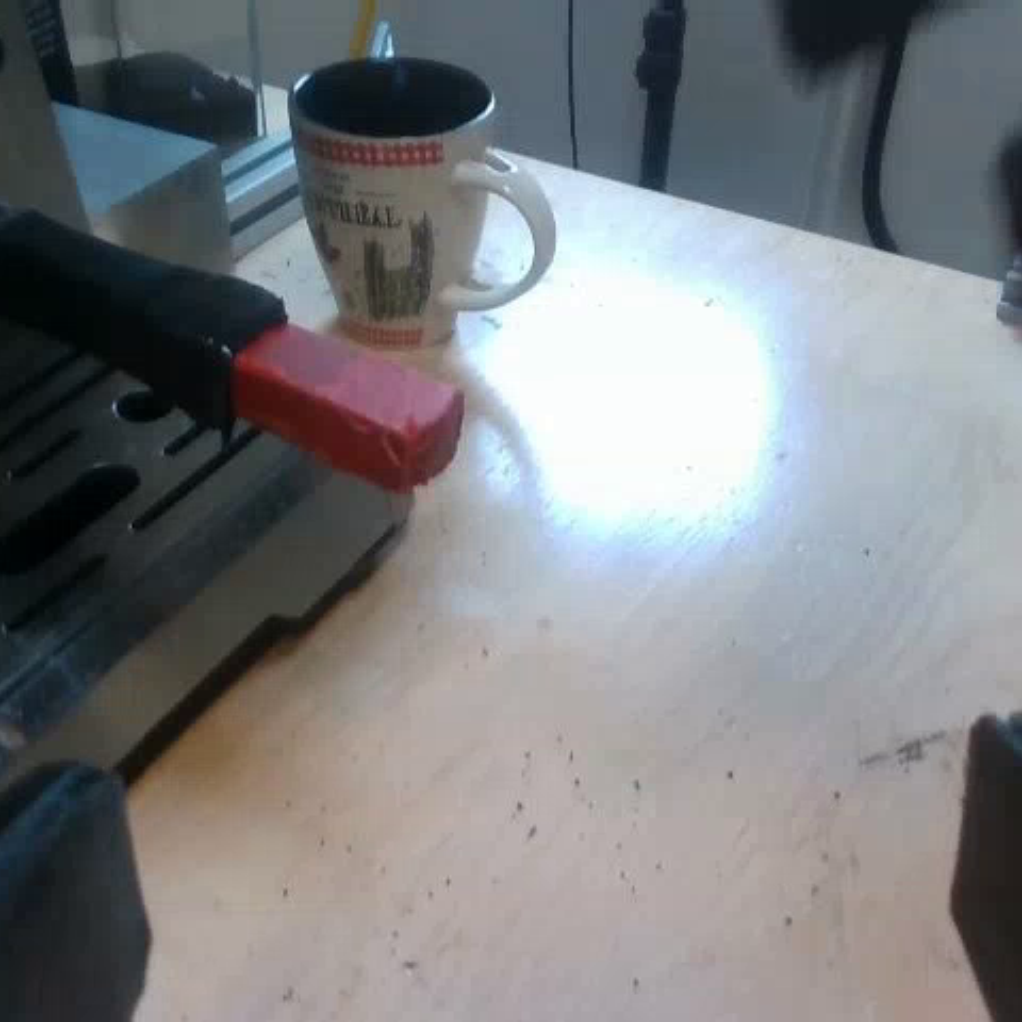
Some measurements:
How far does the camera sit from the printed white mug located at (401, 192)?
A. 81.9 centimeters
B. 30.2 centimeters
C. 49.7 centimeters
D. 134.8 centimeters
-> C.
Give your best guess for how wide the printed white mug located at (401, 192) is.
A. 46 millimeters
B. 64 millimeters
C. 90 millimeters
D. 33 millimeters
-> C.
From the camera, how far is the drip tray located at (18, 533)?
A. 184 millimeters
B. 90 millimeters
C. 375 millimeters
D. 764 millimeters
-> C.
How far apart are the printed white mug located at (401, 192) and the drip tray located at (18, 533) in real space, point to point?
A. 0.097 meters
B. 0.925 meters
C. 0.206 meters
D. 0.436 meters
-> C.
